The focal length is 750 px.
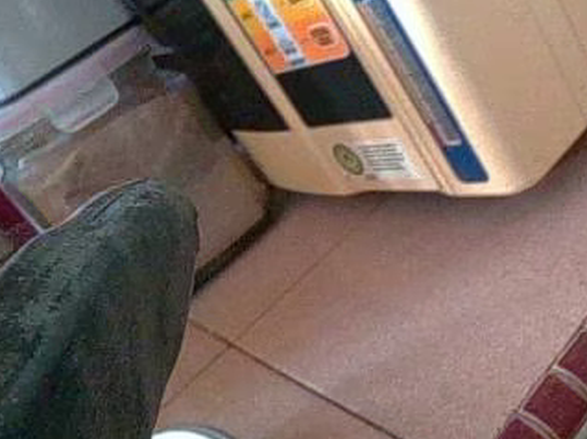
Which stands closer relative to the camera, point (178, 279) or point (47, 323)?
point (47, 323)

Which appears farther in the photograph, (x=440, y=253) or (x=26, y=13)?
(x=26, y=13)

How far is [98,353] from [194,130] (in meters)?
0.39

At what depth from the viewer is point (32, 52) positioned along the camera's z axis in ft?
1.45

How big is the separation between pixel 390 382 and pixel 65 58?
0.28m

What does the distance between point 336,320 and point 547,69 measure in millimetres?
149

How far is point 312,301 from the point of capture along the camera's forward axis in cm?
37.7

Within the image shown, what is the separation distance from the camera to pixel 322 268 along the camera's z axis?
0.40 meters

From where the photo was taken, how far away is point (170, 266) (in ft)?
0.30

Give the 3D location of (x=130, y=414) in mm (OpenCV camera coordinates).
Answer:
(-16, 20, 80)

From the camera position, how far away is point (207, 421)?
349 mm

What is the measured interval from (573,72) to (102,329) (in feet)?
0.91

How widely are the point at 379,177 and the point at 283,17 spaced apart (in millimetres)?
90

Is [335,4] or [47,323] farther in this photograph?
[335,4]

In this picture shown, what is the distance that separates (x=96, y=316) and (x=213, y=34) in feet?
1.10

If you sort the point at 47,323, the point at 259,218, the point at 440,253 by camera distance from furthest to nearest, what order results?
the point at 259,218
the point at 440,253
the point at 47,323

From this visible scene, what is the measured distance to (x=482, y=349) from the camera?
27.0 cm

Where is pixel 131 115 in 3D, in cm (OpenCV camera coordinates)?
(-9.1, -6.0, 43.5)

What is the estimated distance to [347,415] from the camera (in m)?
0.29

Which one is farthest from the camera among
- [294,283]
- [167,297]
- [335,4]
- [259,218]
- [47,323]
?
[259,218]

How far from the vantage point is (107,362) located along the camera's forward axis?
0.07 m

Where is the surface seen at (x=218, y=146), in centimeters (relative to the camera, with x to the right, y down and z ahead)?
(-4.5, -4.5, 46.1)

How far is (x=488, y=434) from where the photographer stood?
0.24 metres
